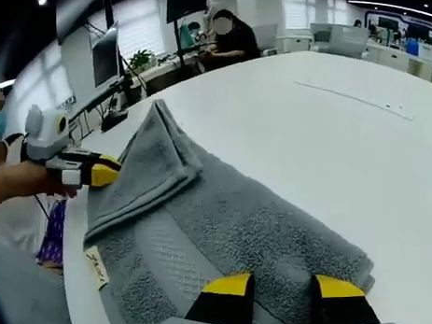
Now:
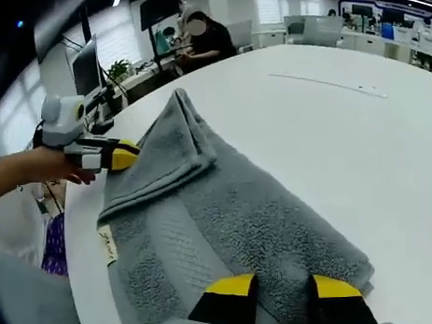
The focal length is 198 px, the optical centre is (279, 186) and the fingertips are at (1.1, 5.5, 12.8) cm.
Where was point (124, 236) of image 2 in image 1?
[113, 256]
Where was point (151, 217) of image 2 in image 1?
[139, 234]
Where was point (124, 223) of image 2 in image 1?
[112, 242]
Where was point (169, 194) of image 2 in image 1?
[155, 209]
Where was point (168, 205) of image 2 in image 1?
[155, 221]
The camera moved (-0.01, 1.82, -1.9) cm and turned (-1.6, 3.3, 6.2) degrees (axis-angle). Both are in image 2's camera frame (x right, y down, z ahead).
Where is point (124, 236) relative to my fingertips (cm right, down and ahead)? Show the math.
Match in image 1: (113, 256)
Lens distortion: too large to triangulate
Depth ~ 13.6 cm
Right of the camera ~ -14.3 cm
Down from the camera ~ 4.6 cm
From the fingertips = (right, down, depth) - fingertips = (-14.3, 4.6, 13.6) - (1.1, 5.5, 12.8) = (-15.4, -0.9, 0.8) cm
Would the fingertips close on that exact spot? no
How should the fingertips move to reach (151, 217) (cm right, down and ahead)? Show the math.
Match in image 1: (139, 234)
Lens distortion: too large to triangulate
Depth ~ 14.8 cm
Right of the camera ~ -11.4 cm
Down from the camera ~ 2.7 cm
From the fingertips = (right, down, depth) - fingertips = (-11.4, 2.7, 14.8) - (1.1, 5.5, 12.8) = (-12.5, -2.8, 2.0) cm
Would the fingertips close on that exact spot? no
